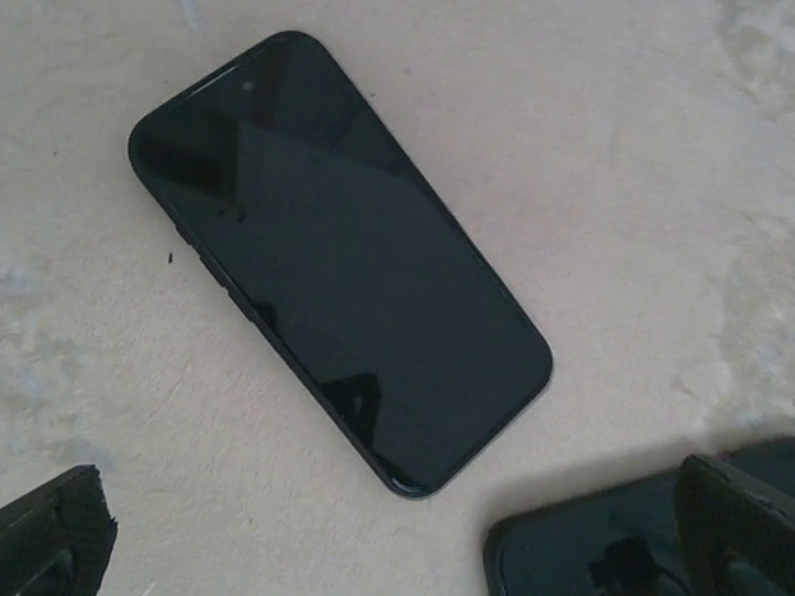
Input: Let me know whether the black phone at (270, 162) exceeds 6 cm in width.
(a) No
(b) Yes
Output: b
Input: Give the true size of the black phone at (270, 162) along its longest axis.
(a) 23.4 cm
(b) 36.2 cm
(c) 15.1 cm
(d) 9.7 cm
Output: c
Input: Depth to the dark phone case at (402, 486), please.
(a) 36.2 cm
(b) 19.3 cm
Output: b
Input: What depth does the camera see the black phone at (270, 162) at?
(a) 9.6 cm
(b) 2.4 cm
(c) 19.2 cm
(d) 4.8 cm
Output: c
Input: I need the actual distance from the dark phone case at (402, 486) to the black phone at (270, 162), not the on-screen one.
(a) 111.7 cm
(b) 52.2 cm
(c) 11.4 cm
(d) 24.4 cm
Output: c
